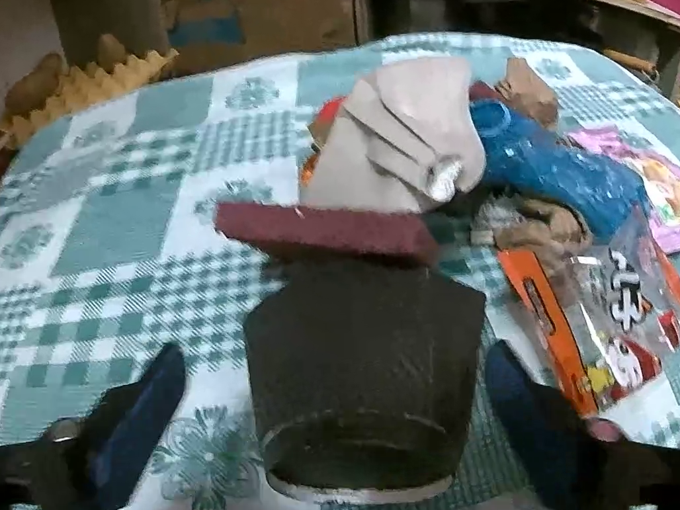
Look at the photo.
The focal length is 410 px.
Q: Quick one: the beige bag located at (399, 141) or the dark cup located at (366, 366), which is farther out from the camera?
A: The beige bag.
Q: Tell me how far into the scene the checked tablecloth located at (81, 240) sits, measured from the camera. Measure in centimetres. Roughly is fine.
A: 23 centimetres.
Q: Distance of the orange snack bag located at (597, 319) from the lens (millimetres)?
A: 125 millimetres.
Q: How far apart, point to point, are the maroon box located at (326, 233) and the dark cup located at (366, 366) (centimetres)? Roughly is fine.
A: 5 centimetres.
